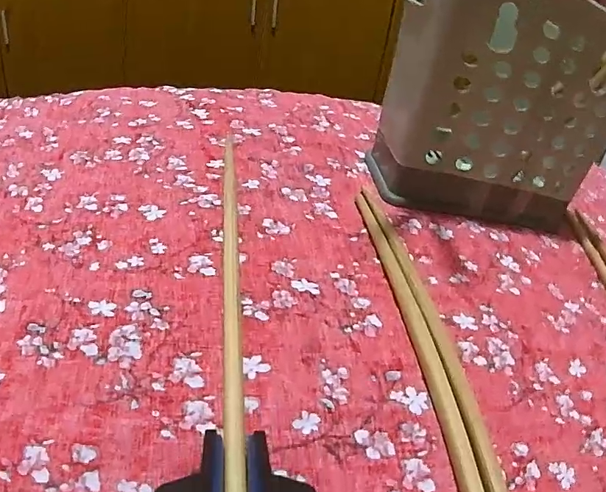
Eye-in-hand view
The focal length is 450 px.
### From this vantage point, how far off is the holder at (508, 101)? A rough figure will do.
0.21 m.

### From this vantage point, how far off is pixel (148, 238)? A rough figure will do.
0.19 m.

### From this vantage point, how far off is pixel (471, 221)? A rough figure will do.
0.25 m.

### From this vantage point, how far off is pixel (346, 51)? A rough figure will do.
1.32 m.

